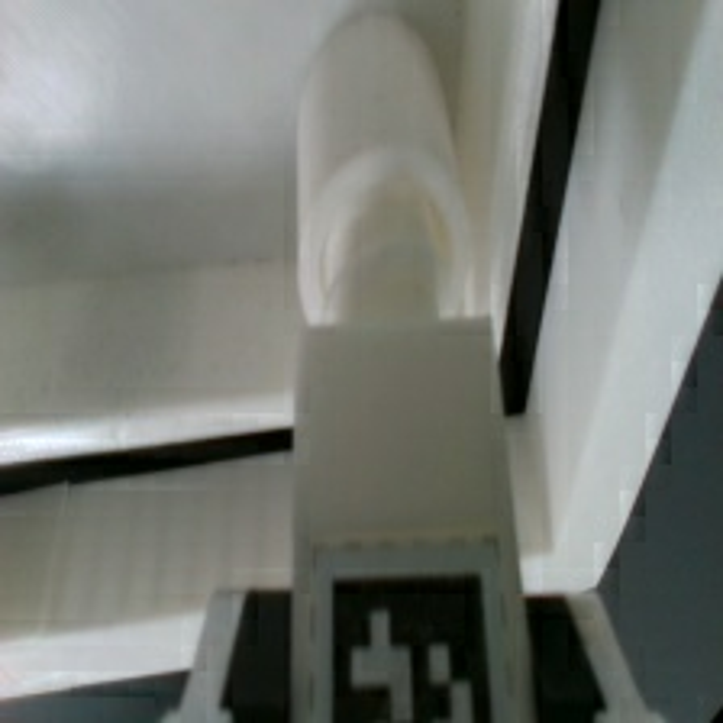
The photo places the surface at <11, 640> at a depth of 15 cm.
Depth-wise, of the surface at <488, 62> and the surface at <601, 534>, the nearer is the surface at <488, 62>.
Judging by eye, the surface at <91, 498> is 17 cm from the camera.
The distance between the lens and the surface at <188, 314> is 13 cm.
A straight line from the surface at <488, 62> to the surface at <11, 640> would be 16 cm long.
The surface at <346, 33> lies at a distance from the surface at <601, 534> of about 11 cm.
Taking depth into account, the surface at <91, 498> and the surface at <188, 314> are 7 cm apart.
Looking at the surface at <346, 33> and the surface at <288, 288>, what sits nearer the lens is the surface at <346, 33>.
